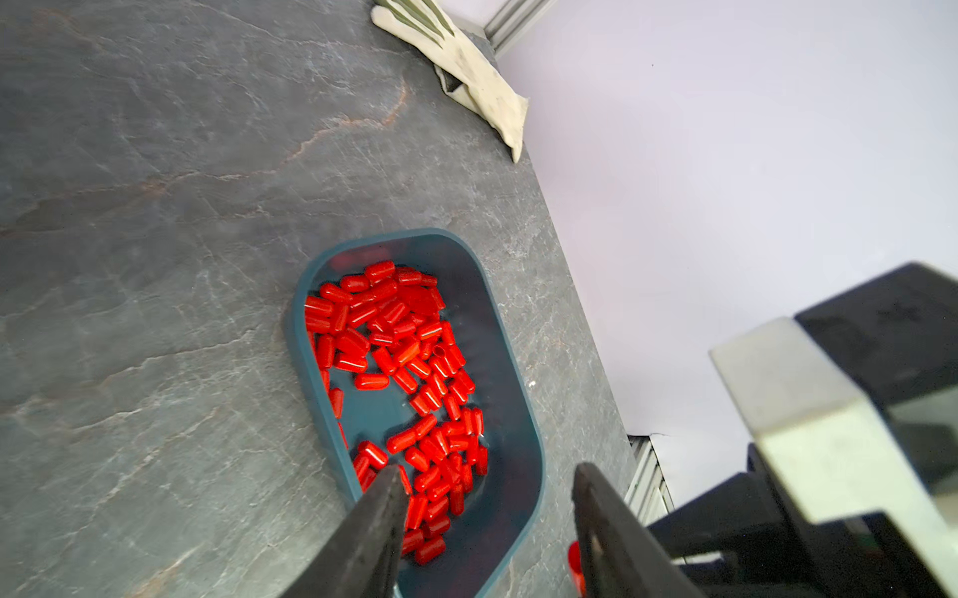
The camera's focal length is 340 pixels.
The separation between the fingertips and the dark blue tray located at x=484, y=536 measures 23 centimetres.
